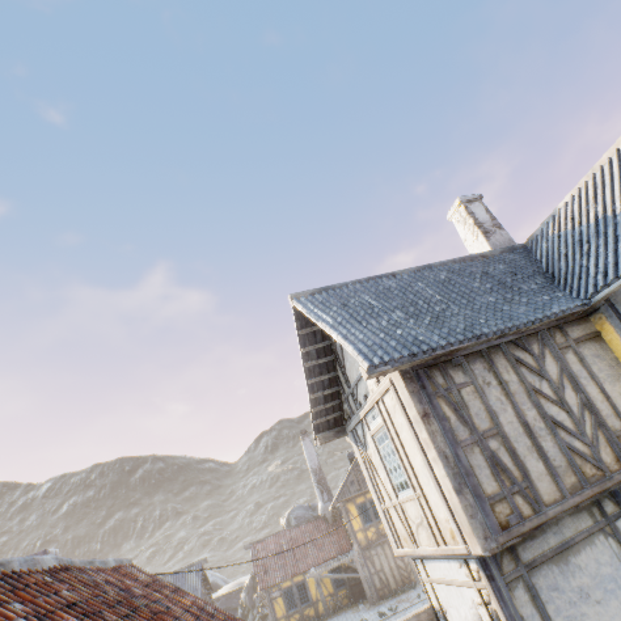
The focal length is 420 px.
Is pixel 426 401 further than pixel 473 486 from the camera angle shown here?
Yes

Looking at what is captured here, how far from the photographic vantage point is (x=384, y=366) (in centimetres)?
668

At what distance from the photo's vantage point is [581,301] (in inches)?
310

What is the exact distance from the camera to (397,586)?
24815mm

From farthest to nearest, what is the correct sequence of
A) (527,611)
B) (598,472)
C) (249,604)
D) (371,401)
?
(249,604)
(371,401)
(598,472)
(527,611)

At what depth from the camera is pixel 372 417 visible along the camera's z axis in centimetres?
877

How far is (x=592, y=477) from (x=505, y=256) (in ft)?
21.3

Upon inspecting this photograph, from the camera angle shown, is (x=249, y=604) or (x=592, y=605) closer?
(x=592, y=605)

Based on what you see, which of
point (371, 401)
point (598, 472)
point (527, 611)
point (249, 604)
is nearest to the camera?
point (527, 611)

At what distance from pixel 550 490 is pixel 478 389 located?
74.8 inches

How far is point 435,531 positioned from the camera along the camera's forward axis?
23.5 feet

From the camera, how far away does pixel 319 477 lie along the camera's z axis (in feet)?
106

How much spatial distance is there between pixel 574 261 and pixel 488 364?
3765mm

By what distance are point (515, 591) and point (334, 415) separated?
5.49 meters

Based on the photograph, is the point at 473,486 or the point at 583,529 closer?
the point at 473,486

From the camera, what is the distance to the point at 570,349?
7932 mm

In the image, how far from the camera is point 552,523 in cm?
677

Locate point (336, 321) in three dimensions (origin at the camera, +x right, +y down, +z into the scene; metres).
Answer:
(0.54, 0.24, 8.44)

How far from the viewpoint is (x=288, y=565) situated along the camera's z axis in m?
28.2

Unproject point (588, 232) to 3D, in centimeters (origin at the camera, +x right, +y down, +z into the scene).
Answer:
(619, -171, 892)

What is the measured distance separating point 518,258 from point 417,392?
6.37m

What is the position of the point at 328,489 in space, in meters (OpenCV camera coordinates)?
(1.46, 13.79, 31.89)

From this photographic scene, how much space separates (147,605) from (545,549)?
19.9ft
